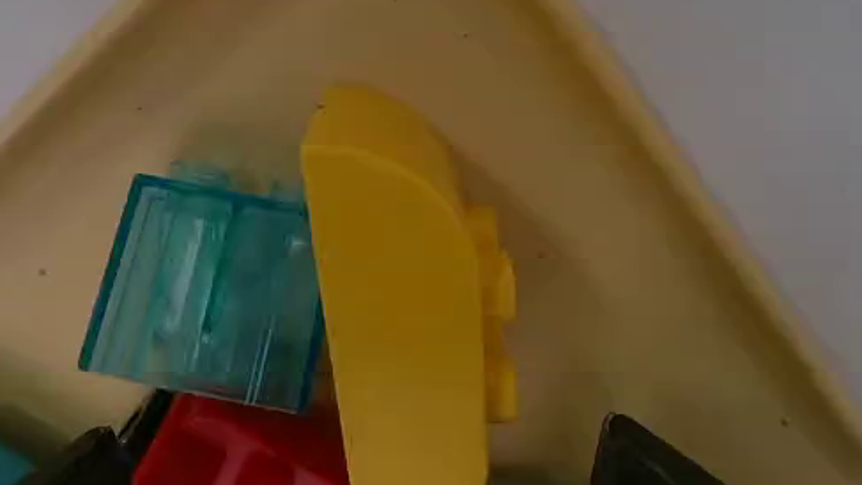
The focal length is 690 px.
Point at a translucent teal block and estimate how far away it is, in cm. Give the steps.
Location: (207, 303)
Opposite edges: (191, 392), (235, 191)
Apparent size = √((235 − 191)² + (392 − 191)²) = 206 px
Physical size ≈ 3.0 cm
Depth = focal length × physical size / apparent size = 690 × 3.0 / 206 = 10.0 cm
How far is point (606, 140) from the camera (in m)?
0.109
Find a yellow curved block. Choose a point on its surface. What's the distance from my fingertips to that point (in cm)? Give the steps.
Where the fingertips would meet: at (358, 459), depth ≈ 9.5 cm
Yellow curved block: at (413, 264), depth ≈ 8.7 cm
Ahead = object depth − fingertip depth = 8.7 − 9.5 = -0.8 cm
Right of the fingertips ≈ 0.7 cm
Down from the fingertips ≈ -2.7 cm
Distance = √(ahead² + right² + down²) = √((-0.8)² + 0.7² + (-2.7)²) = 2.9 cm
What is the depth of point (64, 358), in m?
0.132
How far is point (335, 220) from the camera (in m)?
0.086
